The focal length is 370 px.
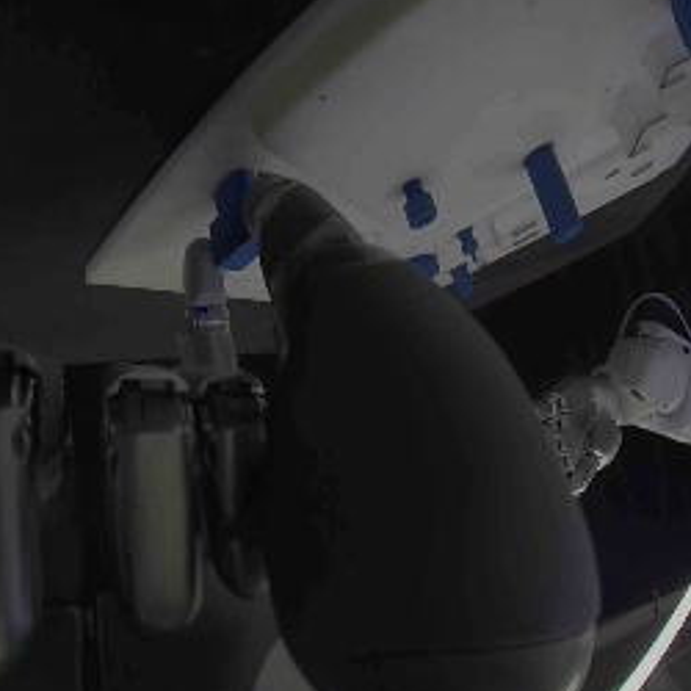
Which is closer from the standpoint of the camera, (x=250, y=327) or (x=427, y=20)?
(x=427, y=20)

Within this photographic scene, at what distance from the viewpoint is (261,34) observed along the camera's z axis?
9.0cm

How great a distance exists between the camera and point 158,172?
118mm

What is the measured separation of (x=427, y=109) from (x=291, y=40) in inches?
1.86

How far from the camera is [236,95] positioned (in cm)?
10.0

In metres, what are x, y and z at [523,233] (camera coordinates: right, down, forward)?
(0.168, -0.081, 0.322)

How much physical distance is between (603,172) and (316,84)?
0.862 ft

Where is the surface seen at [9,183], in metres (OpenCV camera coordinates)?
(-0.114, -0.045, 0.088)

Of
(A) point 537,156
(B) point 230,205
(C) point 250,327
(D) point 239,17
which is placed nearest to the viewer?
(D) point 239,17

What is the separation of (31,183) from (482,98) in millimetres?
160

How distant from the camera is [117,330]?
0.228 metres

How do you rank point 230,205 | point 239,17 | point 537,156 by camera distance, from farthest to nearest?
point 537,156, point 230,205, point 239,17

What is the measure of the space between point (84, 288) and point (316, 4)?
0.164m

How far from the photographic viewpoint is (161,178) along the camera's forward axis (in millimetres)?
118

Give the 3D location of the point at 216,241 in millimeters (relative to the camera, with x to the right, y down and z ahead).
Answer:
(-47, -31, 130)

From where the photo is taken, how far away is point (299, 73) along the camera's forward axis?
9.1 cm

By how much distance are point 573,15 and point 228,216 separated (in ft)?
0.427

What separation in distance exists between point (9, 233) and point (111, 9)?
3.72 inches

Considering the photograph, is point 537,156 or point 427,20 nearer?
point 427,20

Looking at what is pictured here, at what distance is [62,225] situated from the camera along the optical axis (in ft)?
0.388

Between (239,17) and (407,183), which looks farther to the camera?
(407,183)

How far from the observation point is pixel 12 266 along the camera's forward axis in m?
0.122

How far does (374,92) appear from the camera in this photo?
97mm
